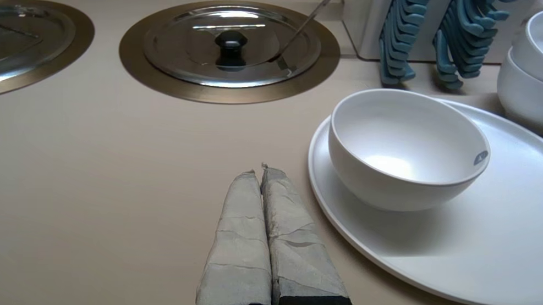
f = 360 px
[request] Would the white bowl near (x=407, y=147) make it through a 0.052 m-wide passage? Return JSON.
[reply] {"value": false}
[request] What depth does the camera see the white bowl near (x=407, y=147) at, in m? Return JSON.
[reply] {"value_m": 0.323}
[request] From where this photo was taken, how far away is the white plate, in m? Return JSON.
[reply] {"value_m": 0.285}
